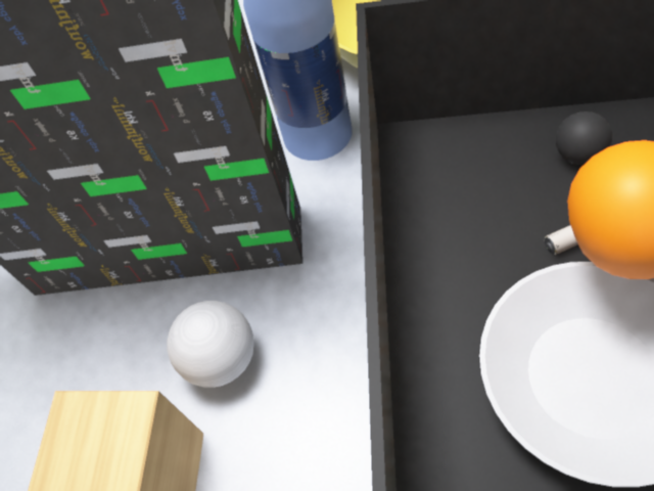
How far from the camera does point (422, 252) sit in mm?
469

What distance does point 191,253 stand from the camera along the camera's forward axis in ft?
1.51

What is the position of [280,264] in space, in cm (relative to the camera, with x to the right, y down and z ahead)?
(-3.5, 1.4, 48.0)

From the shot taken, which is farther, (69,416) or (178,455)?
(178,455)

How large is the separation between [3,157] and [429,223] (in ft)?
0.94

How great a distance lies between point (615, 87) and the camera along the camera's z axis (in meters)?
0.51

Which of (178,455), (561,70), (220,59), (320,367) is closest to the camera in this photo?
(220,59)

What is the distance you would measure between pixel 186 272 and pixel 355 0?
0.30 meters

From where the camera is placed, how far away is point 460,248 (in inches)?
18.36

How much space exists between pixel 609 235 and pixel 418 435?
0.17 meters

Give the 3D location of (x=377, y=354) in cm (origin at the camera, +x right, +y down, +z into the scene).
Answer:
(2.4, 5.2, 30.7)

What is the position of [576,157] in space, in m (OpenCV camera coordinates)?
(0.183, -0.065, 0.469)

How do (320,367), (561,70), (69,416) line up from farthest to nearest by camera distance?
(561,70) → (320,367) → (69,416)

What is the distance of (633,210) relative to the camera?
1.086 feet

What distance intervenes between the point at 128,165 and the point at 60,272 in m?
0.14

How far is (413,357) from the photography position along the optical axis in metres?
0.43

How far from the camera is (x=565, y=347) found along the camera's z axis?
1.351 ft

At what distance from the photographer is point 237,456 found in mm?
412

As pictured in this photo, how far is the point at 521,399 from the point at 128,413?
23.1 centimetres

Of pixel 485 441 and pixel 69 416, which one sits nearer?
pixel 69 416

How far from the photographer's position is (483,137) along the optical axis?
517mm

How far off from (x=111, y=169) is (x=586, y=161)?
331mm
